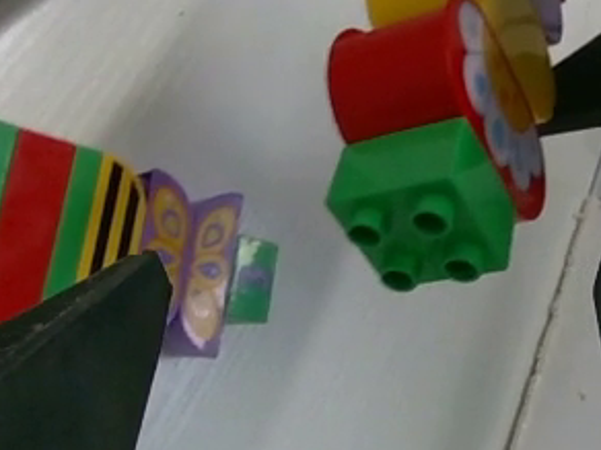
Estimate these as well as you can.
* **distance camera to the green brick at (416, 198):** 16.9 cm
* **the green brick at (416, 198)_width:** 3.6 cm
